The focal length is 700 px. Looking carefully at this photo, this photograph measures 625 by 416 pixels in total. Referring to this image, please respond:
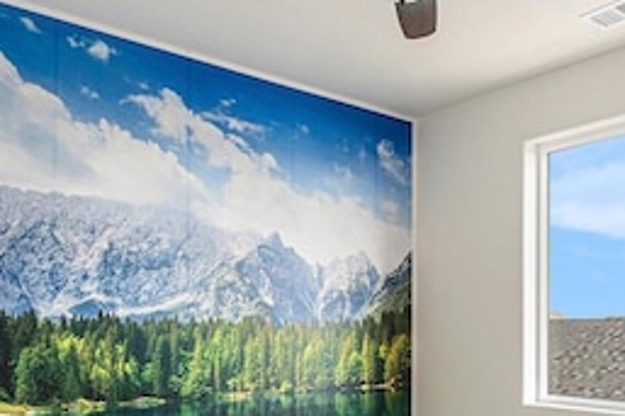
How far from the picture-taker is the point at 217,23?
3.75 metres

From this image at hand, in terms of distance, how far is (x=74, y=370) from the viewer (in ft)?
11.9

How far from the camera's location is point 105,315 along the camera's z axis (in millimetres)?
3745

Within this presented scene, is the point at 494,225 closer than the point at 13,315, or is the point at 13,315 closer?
the point at 13,315

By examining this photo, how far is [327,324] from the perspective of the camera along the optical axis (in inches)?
178

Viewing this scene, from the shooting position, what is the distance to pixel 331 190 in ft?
15.2

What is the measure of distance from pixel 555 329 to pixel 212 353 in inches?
79.7

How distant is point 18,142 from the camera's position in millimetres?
3641

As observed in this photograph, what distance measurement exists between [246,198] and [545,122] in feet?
5.93

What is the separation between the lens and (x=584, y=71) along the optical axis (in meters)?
3.85

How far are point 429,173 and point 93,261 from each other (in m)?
2.27

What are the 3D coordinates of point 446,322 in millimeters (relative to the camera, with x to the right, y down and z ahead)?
(912, 770, 4566)

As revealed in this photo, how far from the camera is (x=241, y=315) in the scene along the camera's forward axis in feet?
13.7

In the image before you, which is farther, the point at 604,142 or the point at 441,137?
the point at 441,137

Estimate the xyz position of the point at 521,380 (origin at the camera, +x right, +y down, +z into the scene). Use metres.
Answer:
(1.26, 1.03, 3.95)

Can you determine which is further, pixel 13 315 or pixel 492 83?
pixel 492 83

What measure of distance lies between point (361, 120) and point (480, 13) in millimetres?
1551

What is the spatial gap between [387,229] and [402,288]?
1.38ft

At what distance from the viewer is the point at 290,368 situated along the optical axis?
14.1ft

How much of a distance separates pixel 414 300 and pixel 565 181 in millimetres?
1375

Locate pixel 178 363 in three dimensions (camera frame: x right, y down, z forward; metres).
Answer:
(-0.71, 0.87, 3.91)
